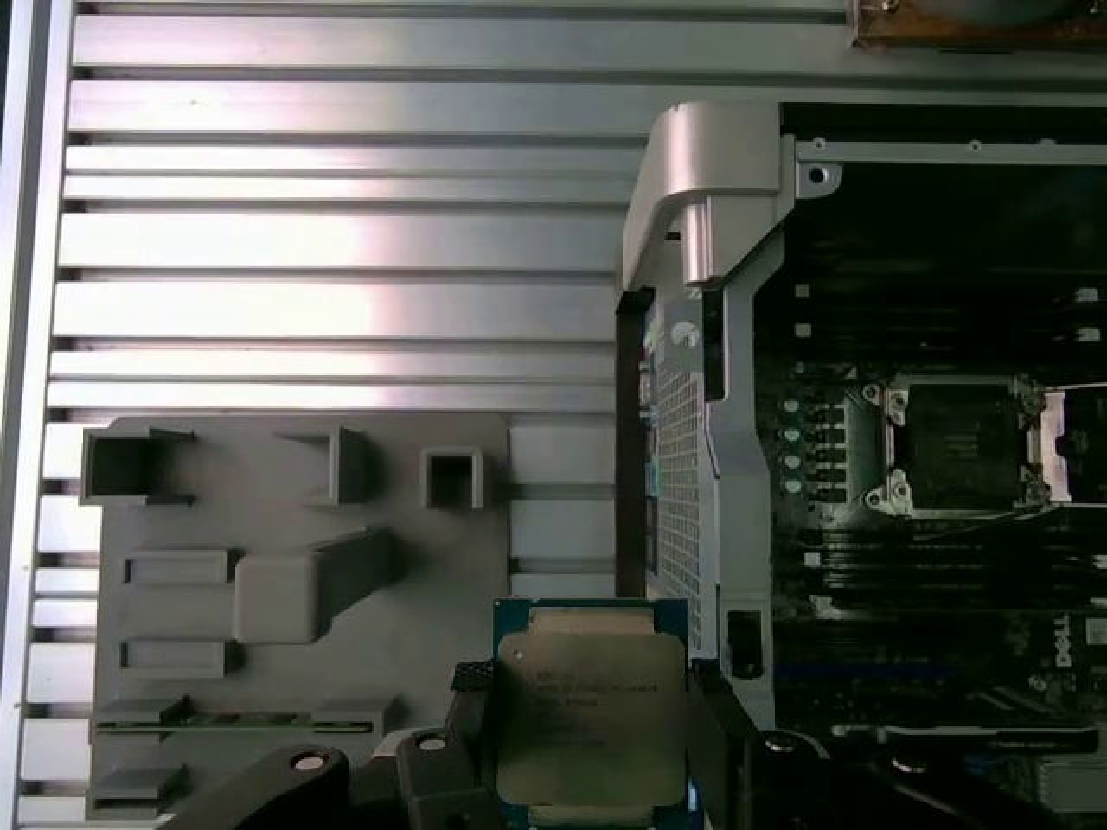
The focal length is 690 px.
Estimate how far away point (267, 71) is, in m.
0.395
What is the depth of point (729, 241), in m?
0.214
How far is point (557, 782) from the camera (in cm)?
15.0
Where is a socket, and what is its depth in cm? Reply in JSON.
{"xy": [962, 441], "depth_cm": 35.3}
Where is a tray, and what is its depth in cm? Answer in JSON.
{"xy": [293, 590], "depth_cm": 22.6}
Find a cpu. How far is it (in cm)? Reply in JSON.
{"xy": [588, 709], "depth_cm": 15.2}
